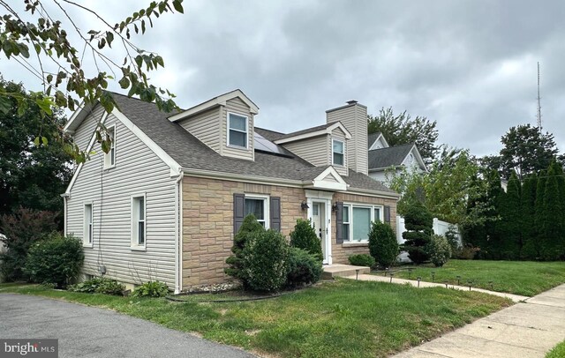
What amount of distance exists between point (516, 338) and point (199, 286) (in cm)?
687

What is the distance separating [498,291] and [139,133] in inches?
410

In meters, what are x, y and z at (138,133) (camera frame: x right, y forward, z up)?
(-4.16, 11.38, 1.31)

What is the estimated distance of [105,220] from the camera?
42.0ft

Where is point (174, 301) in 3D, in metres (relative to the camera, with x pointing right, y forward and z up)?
(-2.34, 8.54, -2.65)

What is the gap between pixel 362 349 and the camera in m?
5.11

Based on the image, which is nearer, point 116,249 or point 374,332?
point 374,332

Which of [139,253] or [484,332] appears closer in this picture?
[484,332]

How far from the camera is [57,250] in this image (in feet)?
42.8

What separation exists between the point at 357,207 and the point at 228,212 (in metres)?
6.33

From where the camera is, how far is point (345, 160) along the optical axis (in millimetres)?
16547

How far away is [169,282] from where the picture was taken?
389 inches

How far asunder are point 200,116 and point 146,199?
11.1 feet

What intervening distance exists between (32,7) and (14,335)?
554cm

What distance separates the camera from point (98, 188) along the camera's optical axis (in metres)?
13.3

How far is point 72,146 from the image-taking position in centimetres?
279

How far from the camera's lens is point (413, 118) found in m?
45.7

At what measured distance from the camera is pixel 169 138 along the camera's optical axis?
38.5 ft

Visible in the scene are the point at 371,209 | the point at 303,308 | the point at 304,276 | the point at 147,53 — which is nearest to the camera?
the point at 147,53

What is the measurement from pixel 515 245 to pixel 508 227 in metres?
0.89

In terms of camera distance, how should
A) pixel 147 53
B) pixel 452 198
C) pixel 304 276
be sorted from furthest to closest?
pixel 452 198
pixel 304 276
pixel 147 53

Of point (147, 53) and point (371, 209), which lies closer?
point (147, 53)

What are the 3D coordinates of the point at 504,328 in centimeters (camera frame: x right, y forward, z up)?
(366, 651, -247)
